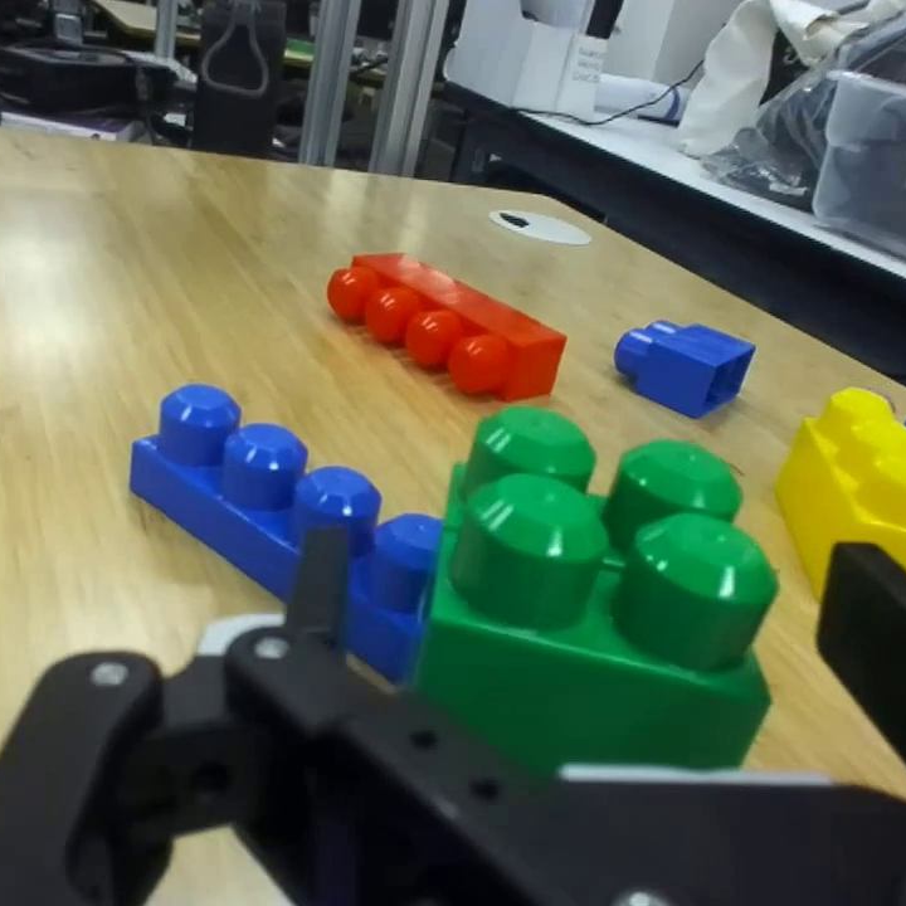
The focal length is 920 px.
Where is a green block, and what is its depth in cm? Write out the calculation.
Pixel: (604, 593)
Opposite edges: (436, 572), (756, 630)
Size in pixels = √((756 - 436)² + (630 - 572)²) = 325 px
Real size ≈ 5.9 cm
Distance = focal length · real size / size in pixels = 920 · 5.9 / 325 = 16.7 cm
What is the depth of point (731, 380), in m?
0.512
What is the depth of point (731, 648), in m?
0.164
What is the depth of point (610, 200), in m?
1.138
